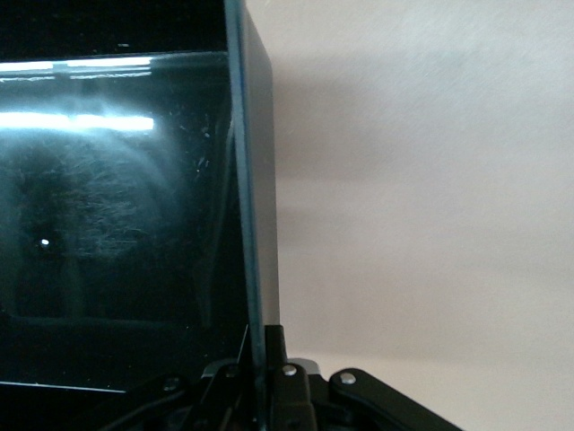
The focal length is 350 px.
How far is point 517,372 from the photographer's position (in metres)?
0.31

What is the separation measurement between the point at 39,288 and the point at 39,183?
7.2 centimetres

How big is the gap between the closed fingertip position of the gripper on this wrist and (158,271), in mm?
98

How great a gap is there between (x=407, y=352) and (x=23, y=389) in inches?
11.79

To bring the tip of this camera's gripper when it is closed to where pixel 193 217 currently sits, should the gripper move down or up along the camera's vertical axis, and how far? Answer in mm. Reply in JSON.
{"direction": "up", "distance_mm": 59}

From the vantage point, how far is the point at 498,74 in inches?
8.99

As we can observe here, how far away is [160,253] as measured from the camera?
8.72 inches

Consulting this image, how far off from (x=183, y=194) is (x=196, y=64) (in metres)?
0.07

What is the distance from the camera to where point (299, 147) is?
26.4 centimetres

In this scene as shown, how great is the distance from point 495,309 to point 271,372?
251mm

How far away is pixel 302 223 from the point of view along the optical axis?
0.940 feet

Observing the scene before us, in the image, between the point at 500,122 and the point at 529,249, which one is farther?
the point at 529,249

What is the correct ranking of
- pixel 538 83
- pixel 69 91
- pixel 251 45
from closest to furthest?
pixel 251 45 < pixel 69 91 < pixel 538 83

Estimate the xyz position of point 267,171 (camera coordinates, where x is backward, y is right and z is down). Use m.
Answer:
(-0.142, -0.009, -0.019)

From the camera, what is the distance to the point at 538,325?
0.954ft

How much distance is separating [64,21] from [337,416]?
19.2 centimetres

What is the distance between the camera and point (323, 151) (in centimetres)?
26.3

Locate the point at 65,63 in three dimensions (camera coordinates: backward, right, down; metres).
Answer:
(-0.197, -0.129, -0.088)

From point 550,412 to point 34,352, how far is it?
436 millimetres

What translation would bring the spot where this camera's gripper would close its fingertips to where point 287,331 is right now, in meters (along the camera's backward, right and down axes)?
(-0.165, 0.009, 0.049)

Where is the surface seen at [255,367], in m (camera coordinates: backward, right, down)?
(-0.124, -0.012, 0.054)

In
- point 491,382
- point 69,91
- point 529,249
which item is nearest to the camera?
point 69,91

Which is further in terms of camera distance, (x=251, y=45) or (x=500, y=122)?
(x=500, y=122)

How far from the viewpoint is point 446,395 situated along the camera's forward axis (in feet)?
1.08

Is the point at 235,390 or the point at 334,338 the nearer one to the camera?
the point at 235,390

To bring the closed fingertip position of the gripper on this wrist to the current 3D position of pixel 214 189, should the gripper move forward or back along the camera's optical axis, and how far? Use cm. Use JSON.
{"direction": "forward", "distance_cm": 4.4}

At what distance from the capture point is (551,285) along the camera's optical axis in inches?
10.88
